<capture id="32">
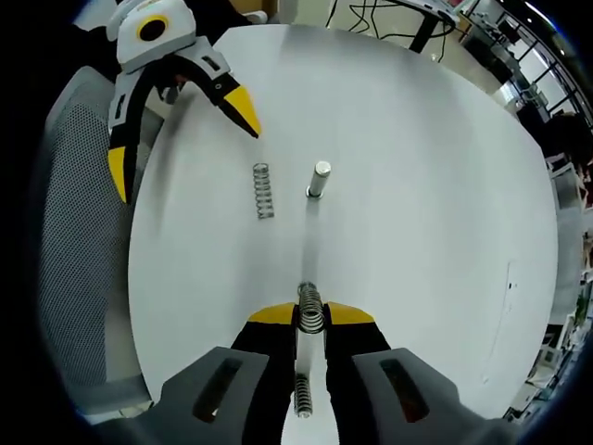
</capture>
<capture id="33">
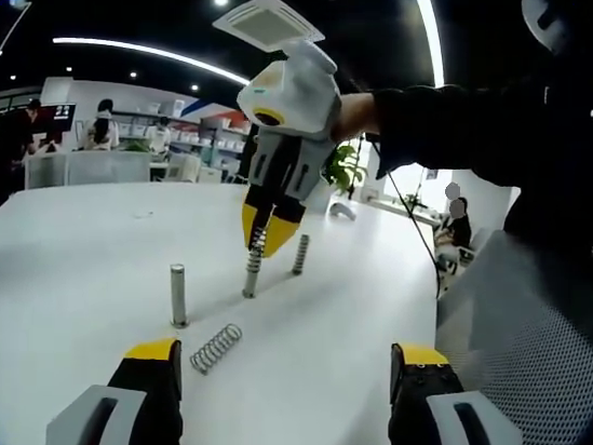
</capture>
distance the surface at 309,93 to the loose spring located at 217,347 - 21.2 centimetres
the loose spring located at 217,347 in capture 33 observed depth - 15.5 centimetres
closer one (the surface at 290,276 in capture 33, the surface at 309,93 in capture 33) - the surface at 309,93 in capture 33
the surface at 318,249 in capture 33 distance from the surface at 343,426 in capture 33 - 37.6 centimetres
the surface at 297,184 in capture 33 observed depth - 21.0 centimetres
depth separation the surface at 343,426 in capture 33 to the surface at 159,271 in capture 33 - 14.0 centimetres
